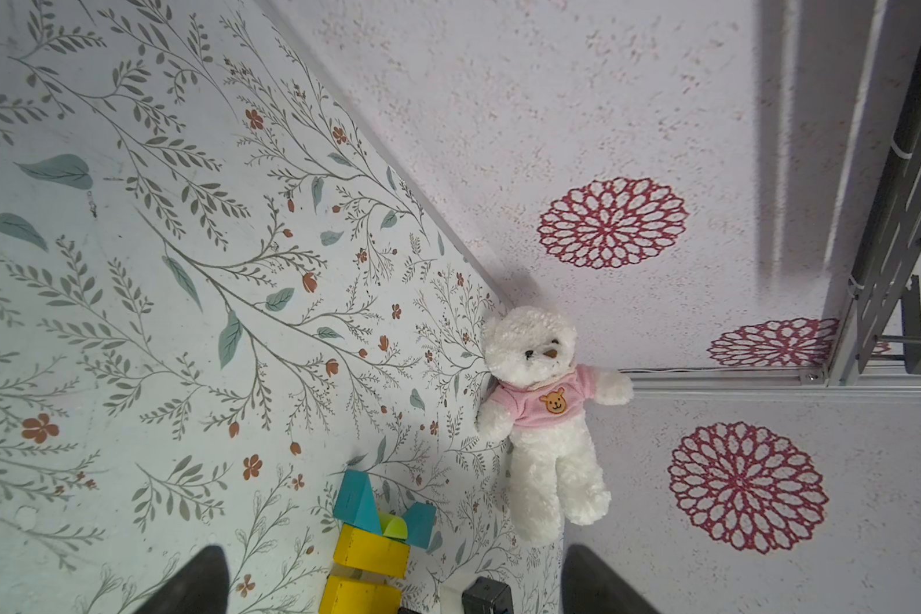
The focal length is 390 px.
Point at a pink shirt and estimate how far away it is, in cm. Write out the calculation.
Pixel: (541, 406)
Endpoints: (506, 408), (594, 389)
Span in the image = √((594 − 506)² + (408 − 389)²) = 90 px
Real span ≈ 13.4 cm
Distance from the camera = focal length × real span ÷ span in the image = 390 × 13.4 ÷ 90 = 58.1 cm
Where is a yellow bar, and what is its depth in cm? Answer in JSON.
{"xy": [364, 551], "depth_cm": 35.1}
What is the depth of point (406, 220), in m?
0.46
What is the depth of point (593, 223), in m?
0.51
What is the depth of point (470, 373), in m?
0.54
